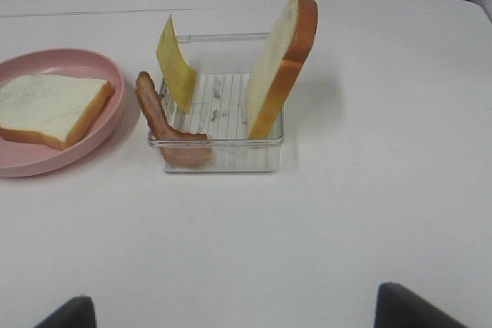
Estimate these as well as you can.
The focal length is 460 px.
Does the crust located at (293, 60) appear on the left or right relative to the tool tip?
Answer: right
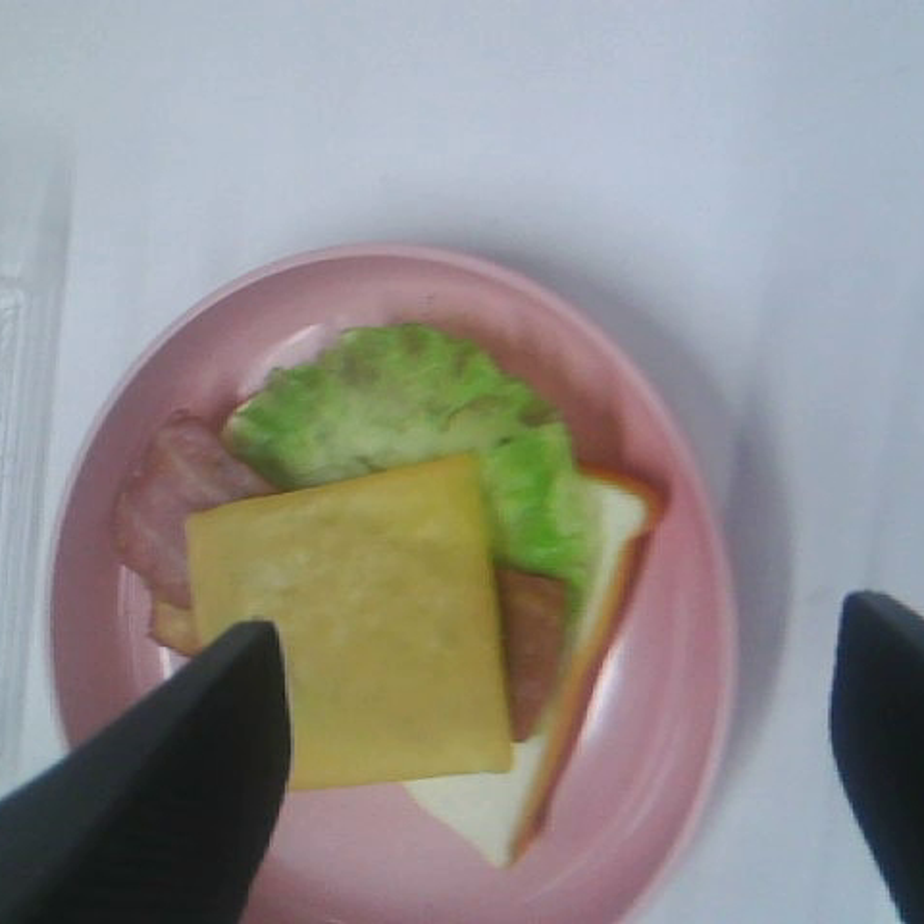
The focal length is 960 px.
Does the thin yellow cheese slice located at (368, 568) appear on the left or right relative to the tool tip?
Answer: left
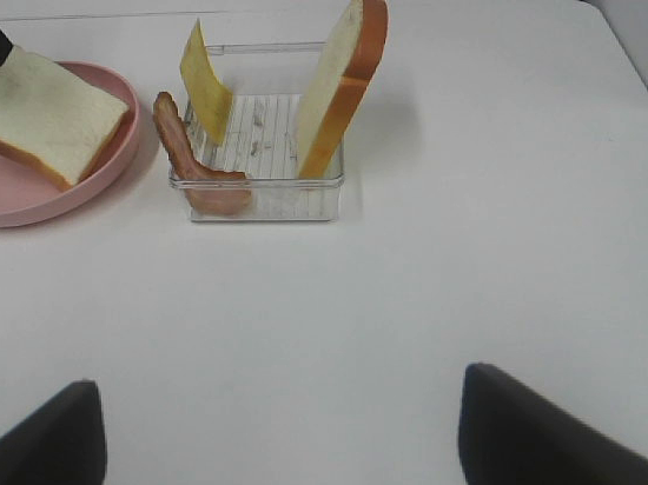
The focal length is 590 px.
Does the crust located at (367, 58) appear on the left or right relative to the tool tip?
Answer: right
